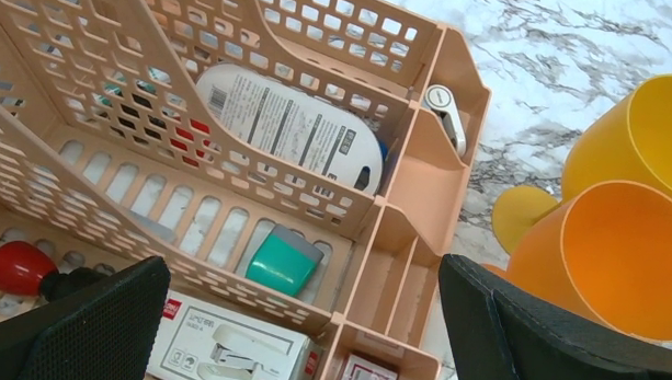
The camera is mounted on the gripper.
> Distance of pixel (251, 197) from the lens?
14.8 inches
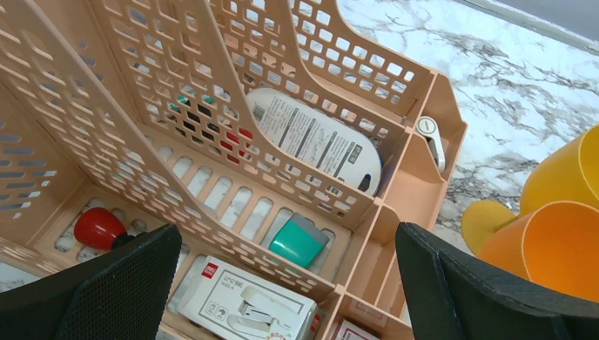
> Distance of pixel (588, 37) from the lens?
23.0 inches
